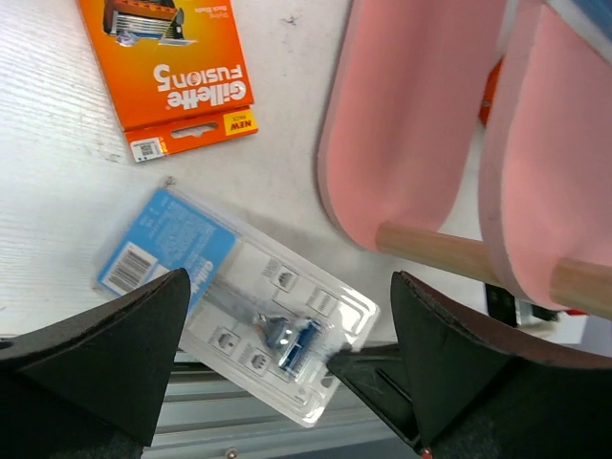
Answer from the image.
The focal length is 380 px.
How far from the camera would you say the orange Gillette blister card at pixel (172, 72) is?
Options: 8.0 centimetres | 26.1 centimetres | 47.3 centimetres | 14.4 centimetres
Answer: 26.1 centimetres
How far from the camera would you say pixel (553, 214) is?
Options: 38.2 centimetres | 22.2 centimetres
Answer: 22.2 centimetres
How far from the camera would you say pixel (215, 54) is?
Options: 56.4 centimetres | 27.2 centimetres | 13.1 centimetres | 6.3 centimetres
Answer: 27.2 centimetres
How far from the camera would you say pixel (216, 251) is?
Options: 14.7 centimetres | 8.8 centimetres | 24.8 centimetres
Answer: 24.8 centimetres
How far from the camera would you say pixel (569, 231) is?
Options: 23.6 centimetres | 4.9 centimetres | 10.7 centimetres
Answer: 23.6 centimetres
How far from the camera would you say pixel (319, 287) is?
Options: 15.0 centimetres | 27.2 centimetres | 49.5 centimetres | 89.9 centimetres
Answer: 27.2 centimetres
